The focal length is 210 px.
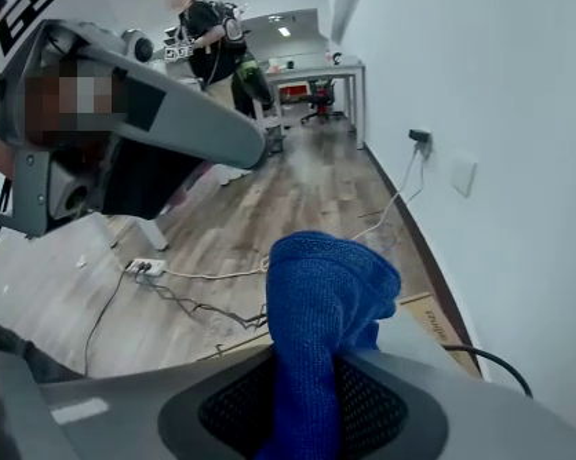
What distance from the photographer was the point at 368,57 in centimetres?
120.5

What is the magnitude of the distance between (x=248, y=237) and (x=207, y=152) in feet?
2.885

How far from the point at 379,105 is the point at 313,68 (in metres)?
0.761

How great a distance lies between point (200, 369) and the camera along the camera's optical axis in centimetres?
7.0

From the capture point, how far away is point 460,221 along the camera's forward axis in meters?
0.429

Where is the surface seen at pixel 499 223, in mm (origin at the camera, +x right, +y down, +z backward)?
(409, -20, -291)

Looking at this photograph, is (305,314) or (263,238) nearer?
(305,314)

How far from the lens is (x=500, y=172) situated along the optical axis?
27.9 cm

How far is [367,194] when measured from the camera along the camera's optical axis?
3.613ft

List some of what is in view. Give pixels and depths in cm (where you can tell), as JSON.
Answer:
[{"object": "cloth", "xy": [309, 354], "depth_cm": 8.5}, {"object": "person", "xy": [207, 24]}]

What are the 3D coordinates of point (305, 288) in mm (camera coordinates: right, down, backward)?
(8, 28, -97)

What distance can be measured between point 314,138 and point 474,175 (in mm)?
2166

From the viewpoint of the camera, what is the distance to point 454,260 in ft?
1.509

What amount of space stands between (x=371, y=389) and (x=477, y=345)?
1.671 ft

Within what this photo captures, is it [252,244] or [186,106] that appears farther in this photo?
[252,244]

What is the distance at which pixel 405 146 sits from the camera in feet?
2.564

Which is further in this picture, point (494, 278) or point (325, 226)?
point (325, 226)

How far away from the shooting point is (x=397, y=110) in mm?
834
